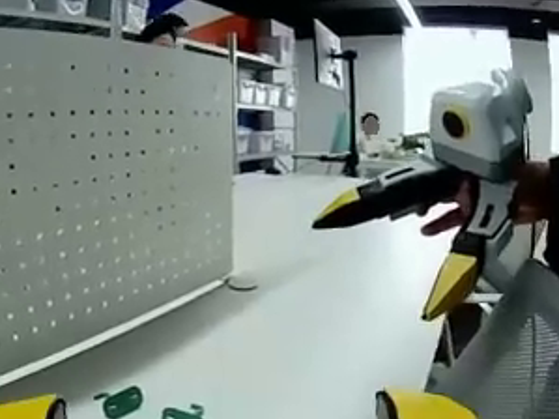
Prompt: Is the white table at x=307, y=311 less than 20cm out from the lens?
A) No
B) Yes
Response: A) No

